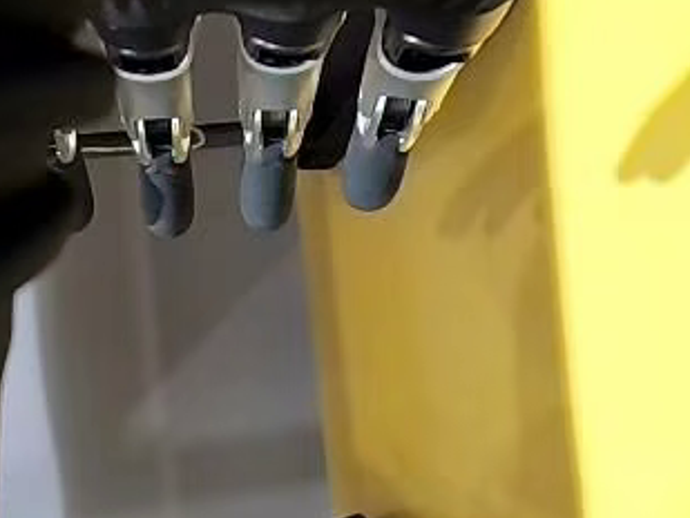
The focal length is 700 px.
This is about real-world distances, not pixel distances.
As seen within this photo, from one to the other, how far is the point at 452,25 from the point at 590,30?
155 millimetres

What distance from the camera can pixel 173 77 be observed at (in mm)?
149

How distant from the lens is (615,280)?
24.3 cm

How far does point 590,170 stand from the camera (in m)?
0.250

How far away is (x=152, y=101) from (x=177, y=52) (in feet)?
0.044

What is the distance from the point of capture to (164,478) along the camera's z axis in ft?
2.606

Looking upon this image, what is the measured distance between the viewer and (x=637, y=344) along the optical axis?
0.235m

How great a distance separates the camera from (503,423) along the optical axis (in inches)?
12.26

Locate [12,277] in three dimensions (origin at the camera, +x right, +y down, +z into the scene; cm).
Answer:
(-2.9, 0.1, 5.8)

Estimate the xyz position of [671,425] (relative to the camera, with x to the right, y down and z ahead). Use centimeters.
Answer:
(9.5, 5.0, 22.5)

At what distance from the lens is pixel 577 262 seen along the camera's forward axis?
0.850ft

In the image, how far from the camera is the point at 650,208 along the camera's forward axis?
22.7 centimetres

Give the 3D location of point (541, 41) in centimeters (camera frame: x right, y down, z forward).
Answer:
(6.6, -7.5, 27.0)

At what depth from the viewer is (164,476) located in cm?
79.4

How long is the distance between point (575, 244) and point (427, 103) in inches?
4.95

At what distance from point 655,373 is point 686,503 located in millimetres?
39
